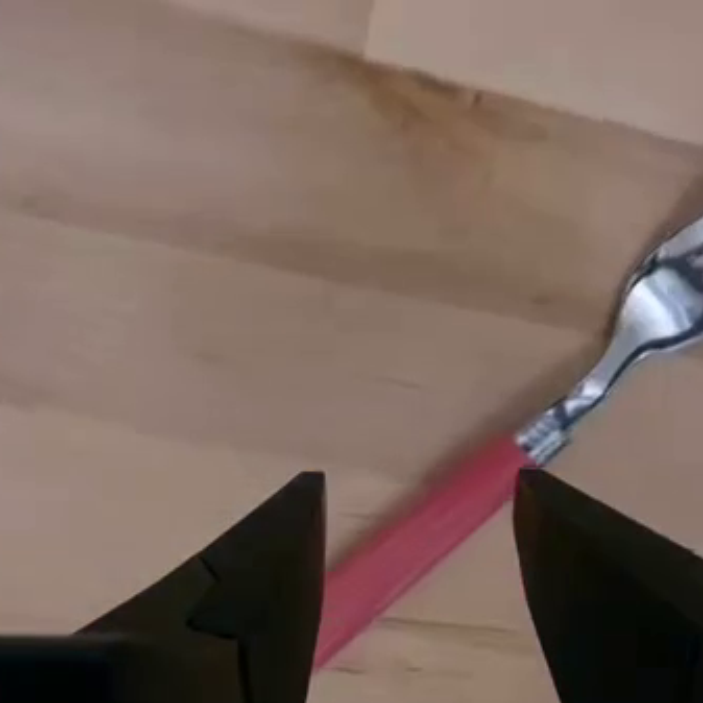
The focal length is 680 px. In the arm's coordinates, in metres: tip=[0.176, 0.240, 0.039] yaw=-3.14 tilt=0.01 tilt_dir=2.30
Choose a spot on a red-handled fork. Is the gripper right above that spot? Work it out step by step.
Red-handled fork: pixel (651, 316)
Where the gripper would land: (407, 380)
Gap right in the picture ≈ 0.054 m
Gap up in the picture ≈ 0.016 m
Picture right, in the arm's axes = (cos(yaw), sin(yaw)) = (cos(-3.14), sin(-3.14)) = (-1.000, -0.002)
Picture up, in the arm's axes = (-sin(yaw), cos(yaw)) = (0.002, -1.000)
Move = gap right × picture right + gap up × picture up = 0.054 × (-1.000, -0.002) + 0.016 × (0.002, -1.000) = (-0.054, -0.016) m
Goal = tip + move = (0.176, 0.240) + (-0.054, -0.016) = (0.122, 0.224) m
Distance to move = √((-0.054)² + (-0.016)²) = 0.056 m
Lined up (within 0.02 m)? 0.056 ≥ 0.02, so no
